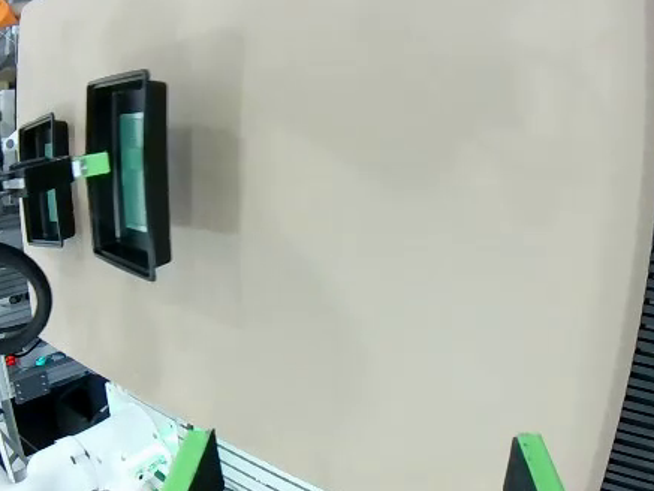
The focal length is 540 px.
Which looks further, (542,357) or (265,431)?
(265,431)

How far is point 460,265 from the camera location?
37.2cm

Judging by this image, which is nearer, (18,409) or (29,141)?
(29,141)

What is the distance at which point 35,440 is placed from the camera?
244.7 cm

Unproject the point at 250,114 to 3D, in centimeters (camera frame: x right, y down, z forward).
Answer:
(-6.9, -11.9, 47.3)

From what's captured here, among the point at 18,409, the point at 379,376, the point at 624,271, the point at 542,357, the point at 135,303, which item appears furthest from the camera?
the point at 18,409

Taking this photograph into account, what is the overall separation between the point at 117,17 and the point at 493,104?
480 millimetres

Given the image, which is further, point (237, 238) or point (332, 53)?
point (237, 238)

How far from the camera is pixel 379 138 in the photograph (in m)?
0.397

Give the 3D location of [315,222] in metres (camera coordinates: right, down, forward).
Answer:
(-0.010, -0.019, 0.445)

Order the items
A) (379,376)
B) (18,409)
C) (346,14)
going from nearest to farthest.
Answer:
(346,14) → (379,376) → (18,409)

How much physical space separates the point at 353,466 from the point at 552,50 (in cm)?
38.4

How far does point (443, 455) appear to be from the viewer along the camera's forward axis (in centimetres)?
40.2

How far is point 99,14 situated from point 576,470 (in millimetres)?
722

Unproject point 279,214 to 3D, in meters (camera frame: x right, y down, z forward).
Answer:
(-0.042, -0.027, 0.468)

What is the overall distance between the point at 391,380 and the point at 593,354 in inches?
6.59

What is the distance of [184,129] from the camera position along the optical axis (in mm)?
532

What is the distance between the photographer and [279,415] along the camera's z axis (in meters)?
0.512

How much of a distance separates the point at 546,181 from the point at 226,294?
330mm

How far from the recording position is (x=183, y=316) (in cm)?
58.3

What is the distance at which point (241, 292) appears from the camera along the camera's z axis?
1.690ft

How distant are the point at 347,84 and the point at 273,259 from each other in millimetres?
171

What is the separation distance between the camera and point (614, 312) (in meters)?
0.308
